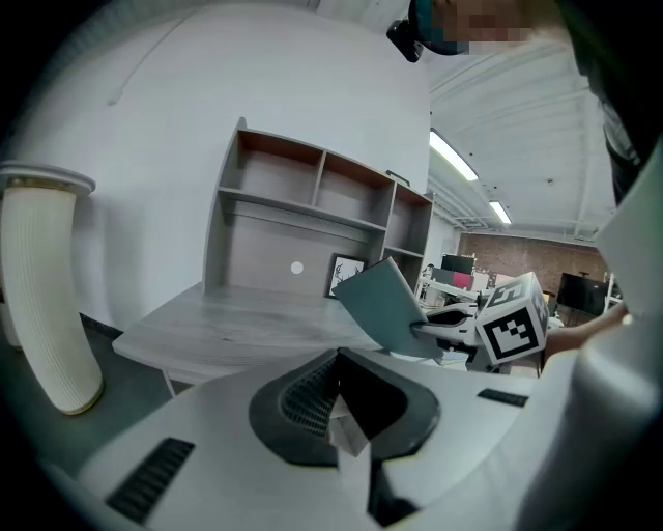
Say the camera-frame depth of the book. 0.278 meters
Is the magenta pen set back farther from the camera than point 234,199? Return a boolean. magenta pen not visible
